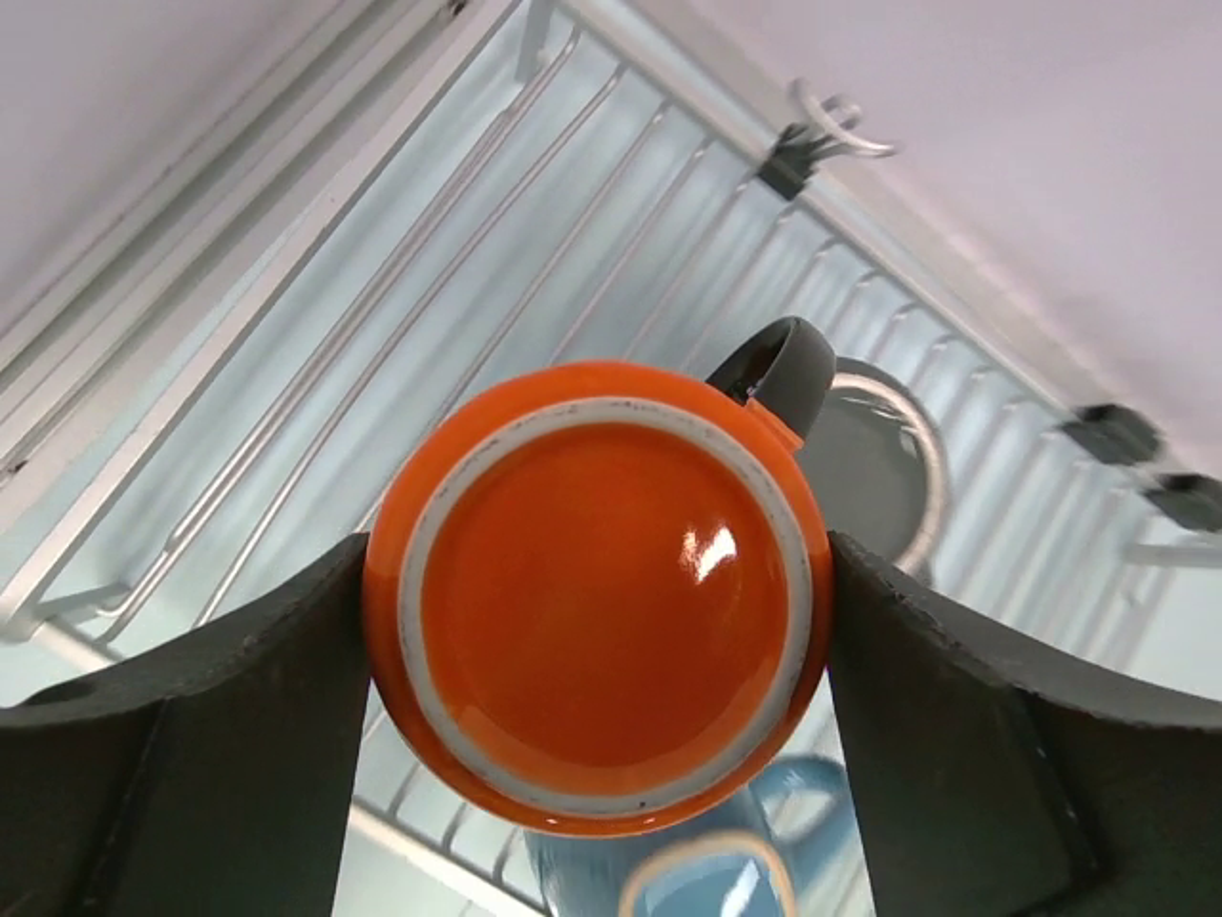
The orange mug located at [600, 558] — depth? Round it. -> The distance between the lens and the orange mug located at [600, 558] is 13 centimetres.
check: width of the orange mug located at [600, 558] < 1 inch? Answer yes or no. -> No
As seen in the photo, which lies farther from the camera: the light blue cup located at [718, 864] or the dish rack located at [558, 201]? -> From the camera's viewpoint, the farther of the light blue cup located at [718, 864] and the dish rack located at [558, 201] is the dish rack.
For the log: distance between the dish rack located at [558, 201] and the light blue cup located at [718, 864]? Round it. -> The dish rack located at [558, 201] and the light blue cup located at [718, 864] sit about 28 centimetres from each other.
